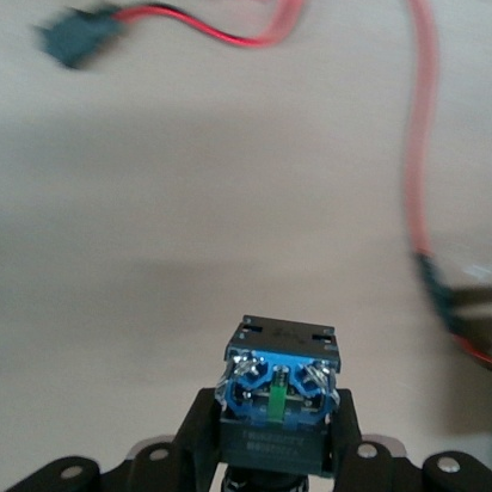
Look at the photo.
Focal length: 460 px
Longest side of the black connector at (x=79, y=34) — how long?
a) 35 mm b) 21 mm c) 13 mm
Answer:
a) 35 mm
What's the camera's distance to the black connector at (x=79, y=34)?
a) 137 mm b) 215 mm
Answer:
b) 215 mm
